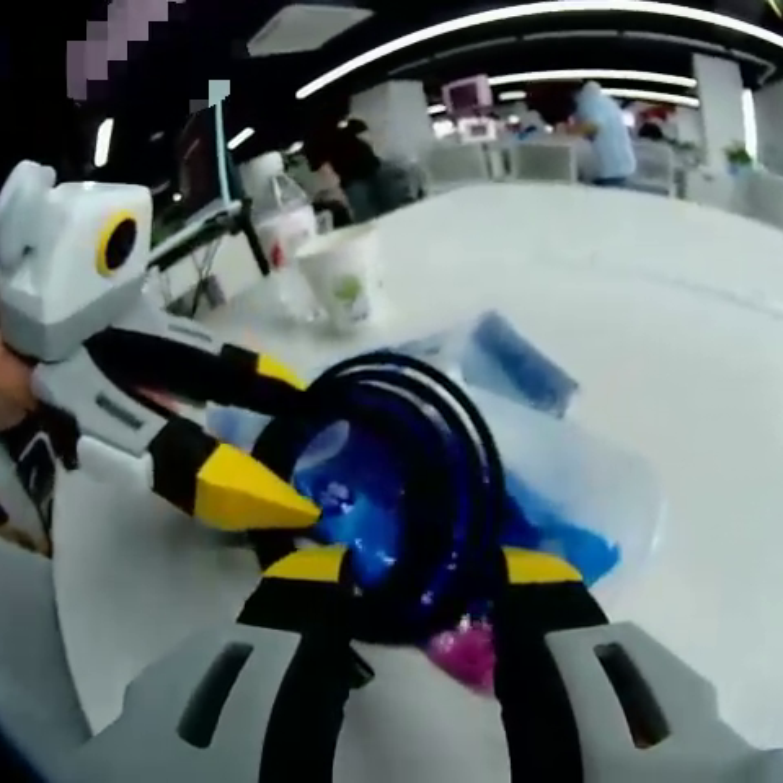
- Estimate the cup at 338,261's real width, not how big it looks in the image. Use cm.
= 5.8
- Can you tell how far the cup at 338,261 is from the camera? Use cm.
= 24.1
